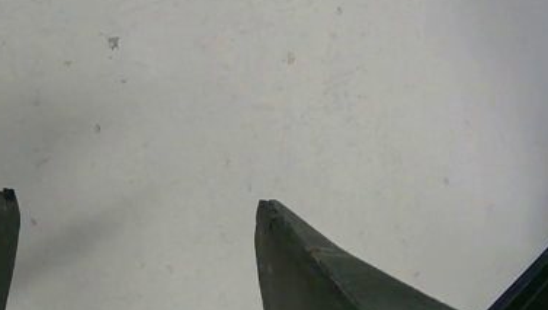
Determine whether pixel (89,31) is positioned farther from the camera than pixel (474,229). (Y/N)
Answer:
N
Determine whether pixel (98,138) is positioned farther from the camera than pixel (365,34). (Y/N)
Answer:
N
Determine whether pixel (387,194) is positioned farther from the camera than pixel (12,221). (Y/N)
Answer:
Y
